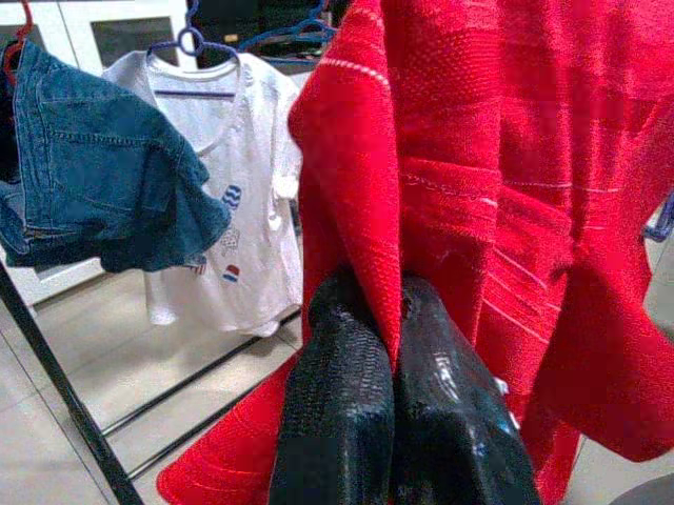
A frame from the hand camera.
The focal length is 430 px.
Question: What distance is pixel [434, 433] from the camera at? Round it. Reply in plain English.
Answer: Looking through the camera, pixel [434, 433] is about 6 centimeters away.

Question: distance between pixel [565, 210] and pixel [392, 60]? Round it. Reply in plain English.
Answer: The distance of pixel [565, 210] from pixel [392, 60] is about 6 centimeters.

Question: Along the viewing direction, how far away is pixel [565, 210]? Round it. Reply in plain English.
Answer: The distance between the camera and pixel [565, 210] comes out to 11 centimeters.

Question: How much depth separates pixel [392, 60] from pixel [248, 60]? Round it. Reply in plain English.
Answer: The depth of pixel [248, 60] exceeds that of pixel [392, 60] by 63 centimeters.

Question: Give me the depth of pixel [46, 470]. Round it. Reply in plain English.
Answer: Pixel [46, 470] is at a depth of 88 centimeters.

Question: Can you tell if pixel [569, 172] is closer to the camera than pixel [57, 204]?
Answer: Yes.

